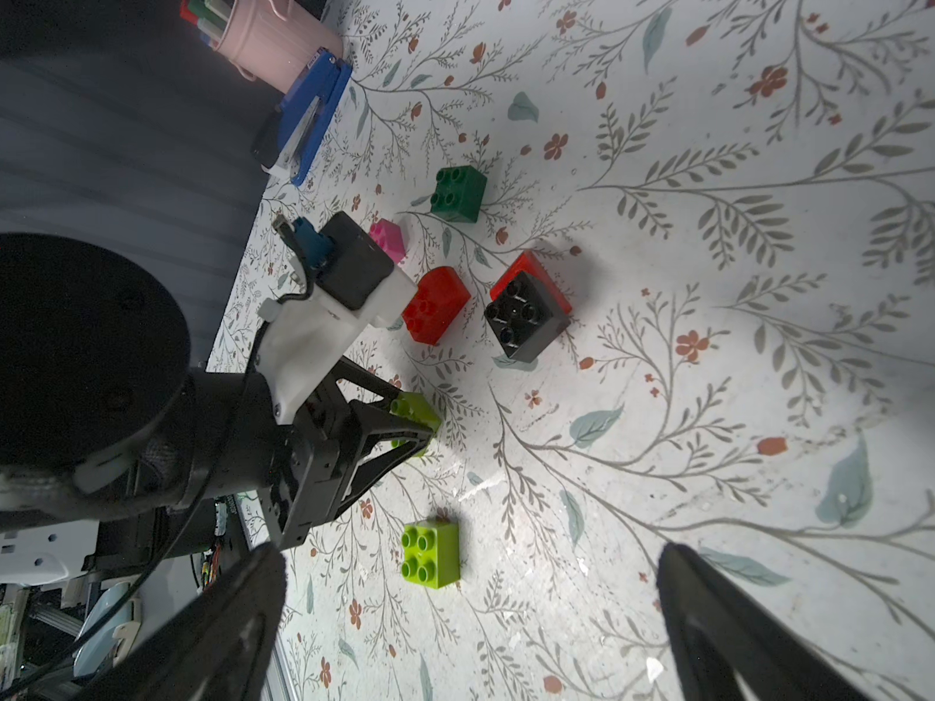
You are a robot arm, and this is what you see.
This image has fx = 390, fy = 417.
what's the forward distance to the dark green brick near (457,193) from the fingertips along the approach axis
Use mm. That'd be 228 millimetres.
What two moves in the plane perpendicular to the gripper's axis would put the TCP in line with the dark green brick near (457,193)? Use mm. It's 15 millimetres left and 53 millimetres up.
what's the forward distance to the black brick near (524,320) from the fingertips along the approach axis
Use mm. That'd be 121 millimetres.
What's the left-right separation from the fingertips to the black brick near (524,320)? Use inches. From here, 0.9 inches right.
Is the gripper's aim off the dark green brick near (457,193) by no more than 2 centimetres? No.
